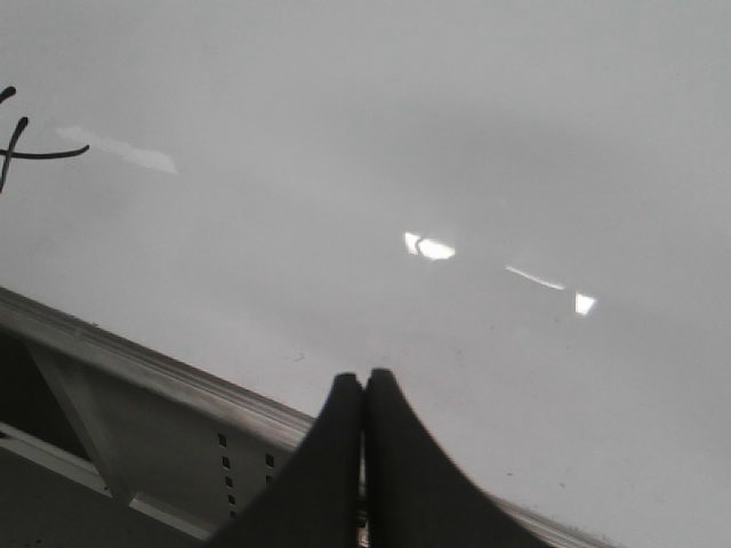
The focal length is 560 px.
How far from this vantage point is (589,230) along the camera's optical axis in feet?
0.76

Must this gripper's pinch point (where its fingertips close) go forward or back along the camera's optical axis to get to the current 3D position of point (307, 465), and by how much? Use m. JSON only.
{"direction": "back", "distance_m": 0.038}

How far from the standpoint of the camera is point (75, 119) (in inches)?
10.67

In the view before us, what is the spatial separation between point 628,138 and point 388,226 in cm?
10.3

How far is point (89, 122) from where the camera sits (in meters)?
0.27

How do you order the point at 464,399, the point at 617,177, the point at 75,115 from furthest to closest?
the point at 75,115
the point at 464,399
the point at 617,177

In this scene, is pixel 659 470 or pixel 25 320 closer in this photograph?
pixel 659 470

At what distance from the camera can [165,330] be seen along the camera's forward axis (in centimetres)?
27.3

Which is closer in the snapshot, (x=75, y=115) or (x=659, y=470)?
(x=659, y=470)

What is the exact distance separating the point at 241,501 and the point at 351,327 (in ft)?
1.20

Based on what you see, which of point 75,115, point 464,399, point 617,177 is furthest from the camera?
point 75,115

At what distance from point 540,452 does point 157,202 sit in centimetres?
20.9

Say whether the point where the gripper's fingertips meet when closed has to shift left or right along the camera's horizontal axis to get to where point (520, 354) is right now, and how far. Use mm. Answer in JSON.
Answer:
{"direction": "right", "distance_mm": 64}

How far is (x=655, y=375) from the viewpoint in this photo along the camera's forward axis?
23.2cm

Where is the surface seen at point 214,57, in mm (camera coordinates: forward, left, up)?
(255, 70, 93)

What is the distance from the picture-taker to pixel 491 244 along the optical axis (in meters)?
0.24

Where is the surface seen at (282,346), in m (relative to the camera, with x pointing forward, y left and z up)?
(0.263, 0.041, -0.040)

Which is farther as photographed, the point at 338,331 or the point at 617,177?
the point at 338,331

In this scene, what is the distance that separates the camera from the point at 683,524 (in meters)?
0.24

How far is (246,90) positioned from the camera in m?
0.25

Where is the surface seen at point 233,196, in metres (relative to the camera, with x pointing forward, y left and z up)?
(0.260, 0.063, 0.030)

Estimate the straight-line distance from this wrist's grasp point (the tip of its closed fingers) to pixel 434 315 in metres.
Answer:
0.13

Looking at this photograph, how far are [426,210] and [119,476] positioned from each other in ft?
1.70

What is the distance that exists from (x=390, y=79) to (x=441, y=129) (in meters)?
0.03

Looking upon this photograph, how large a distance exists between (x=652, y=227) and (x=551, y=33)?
0.288ft

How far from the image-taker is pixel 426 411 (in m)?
0.25

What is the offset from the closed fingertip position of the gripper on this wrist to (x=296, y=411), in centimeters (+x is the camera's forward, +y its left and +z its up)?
(14.5, 3.5, -3.8)
